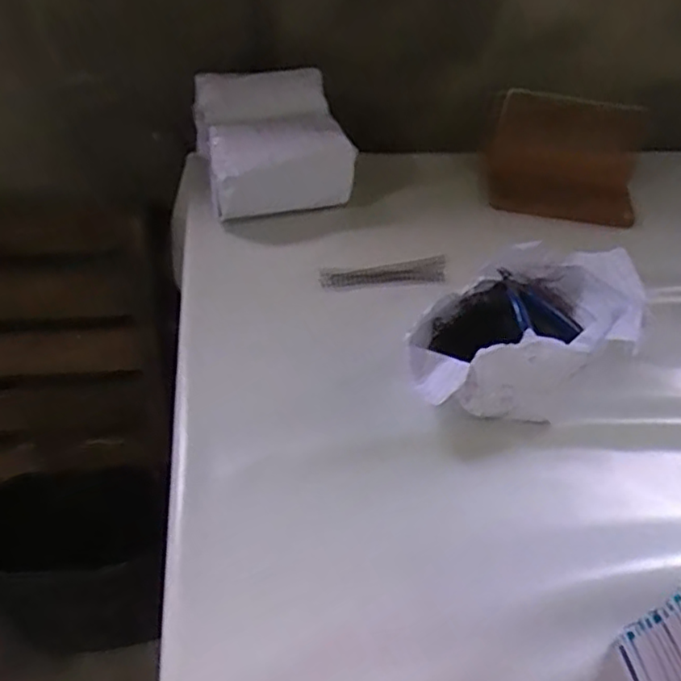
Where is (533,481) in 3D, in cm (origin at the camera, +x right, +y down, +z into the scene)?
(18.8, 13.7, 61.6)

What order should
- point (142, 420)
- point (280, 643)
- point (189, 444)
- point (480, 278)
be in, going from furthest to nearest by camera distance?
point (142, 420), point (480, 278), point (189, 444), point (280, 643)

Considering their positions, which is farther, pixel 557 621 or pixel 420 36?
pixel 420 36

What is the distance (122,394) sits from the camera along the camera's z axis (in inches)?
47.21

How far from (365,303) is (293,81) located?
334mm

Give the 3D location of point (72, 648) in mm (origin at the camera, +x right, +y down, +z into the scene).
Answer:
(-493, 565, 1163)

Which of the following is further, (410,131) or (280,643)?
(410,131)

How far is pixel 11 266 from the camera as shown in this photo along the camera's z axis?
42.31 inches

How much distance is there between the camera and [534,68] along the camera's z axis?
3.270 feet

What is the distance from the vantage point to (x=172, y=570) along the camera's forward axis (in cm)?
53.8

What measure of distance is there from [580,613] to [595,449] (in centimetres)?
17.2

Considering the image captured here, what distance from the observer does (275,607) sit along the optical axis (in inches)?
21.07

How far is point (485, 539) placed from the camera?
0.57m

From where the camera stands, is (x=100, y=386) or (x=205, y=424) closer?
(x=205, y=424)

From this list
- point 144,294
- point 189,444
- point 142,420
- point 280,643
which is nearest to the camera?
point 280,643

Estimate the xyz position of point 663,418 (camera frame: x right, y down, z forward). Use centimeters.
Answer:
(34.9, 8.4, 68.4)

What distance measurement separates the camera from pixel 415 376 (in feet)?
2.17

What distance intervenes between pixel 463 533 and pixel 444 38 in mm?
746

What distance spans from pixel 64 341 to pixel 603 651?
0.98m

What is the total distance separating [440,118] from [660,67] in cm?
35.0

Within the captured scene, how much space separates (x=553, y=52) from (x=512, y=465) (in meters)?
0.69

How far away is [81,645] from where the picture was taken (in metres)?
1.16

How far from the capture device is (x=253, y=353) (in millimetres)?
703
